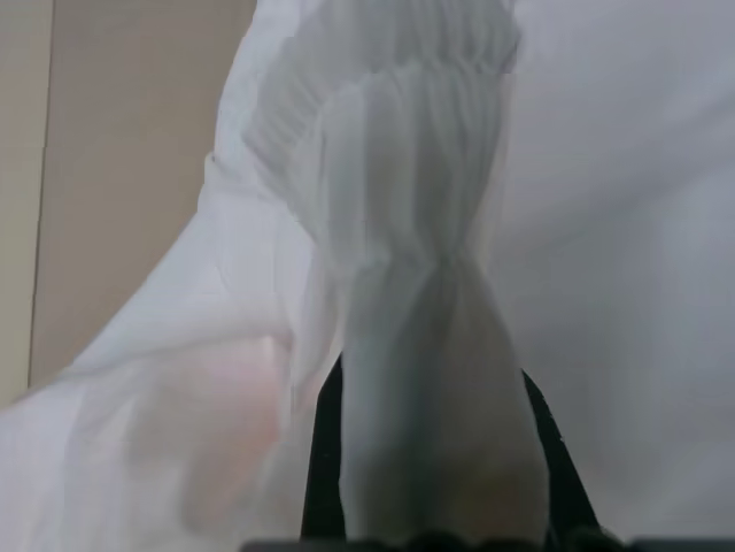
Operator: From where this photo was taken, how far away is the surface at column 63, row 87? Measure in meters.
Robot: approximately 0.256 m
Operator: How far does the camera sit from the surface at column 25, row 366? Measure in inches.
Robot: approximately 8.1 in
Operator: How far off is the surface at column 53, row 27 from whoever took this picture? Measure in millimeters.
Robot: approximately 277 mm
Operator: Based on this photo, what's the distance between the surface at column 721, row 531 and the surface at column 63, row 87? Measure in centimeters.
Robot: approximately 33.9 cm
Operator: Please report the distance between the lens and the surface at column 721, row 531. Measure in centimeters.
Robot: approximately 10.3 cm
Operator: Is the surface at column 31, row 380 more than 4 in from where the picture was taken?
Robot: yep
